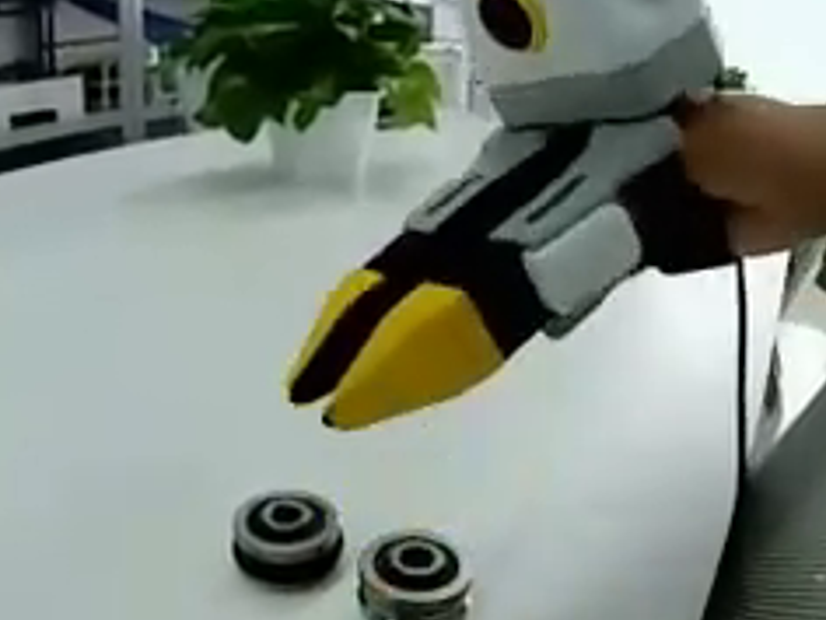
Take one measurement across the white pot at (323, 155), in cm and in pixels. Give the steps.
Physical size ≈ 12.6 cm
Edge pixels: (274, 141), (369, 141)
Size in the image = 369 - 274 = 95 px
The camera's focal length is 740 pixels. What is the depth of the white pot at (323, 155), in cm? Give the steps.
Depth = focal length × physical size / size in the image = 740 × 12.6 / 95 = 98.1 cm
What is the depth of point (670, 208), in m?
0.226
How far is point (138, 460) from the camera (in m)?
0.351
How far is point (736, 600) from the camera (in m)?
0.292
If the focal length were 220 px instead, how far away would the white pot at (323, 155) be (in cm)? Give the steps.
Depth = focal length × physical size / size in the image = 220 × 12.6 / 95 = 29.2 cm
